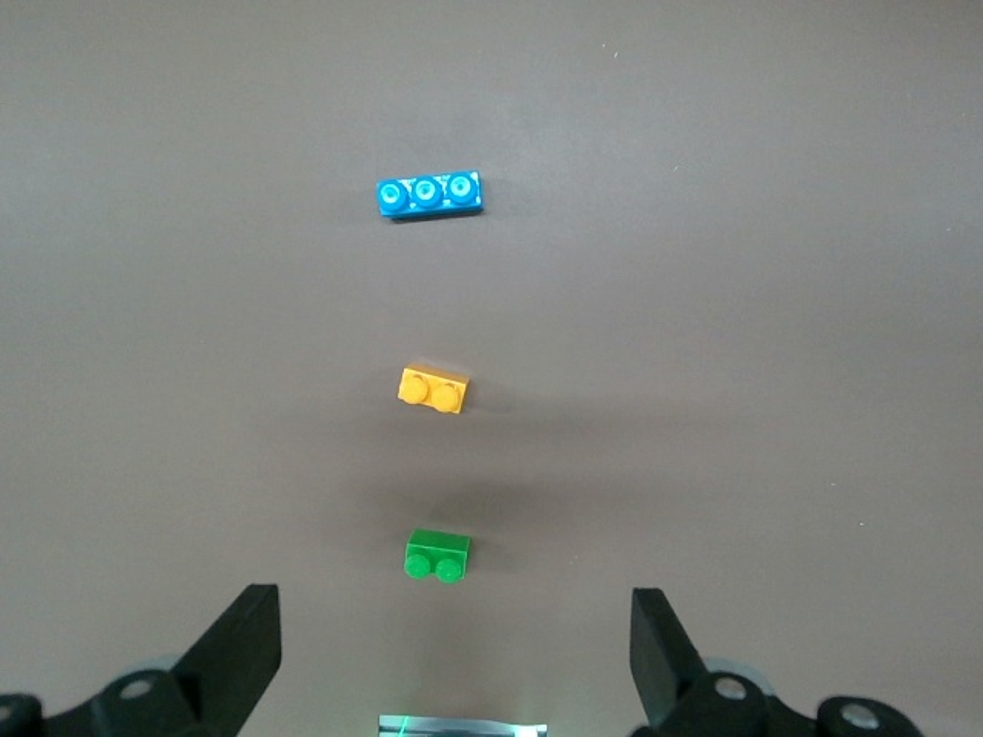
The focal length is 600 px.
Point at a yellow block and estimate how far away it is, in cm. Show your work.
Position in the image: (432, 387)
Edges: (401, 380), (463, 396)
Apparent span = sqrt((463 - 401)**2 + (396 - 380)**2) = 64 px
Real span ~ 6.2 cm
Depth = focal length * real span / apparent span = 600 * 6.2 / 64 = 58.1 cm
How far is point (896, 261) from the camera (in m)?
0.574
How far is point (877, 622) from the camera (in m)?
0.643
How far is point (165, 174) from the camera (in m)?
0.586
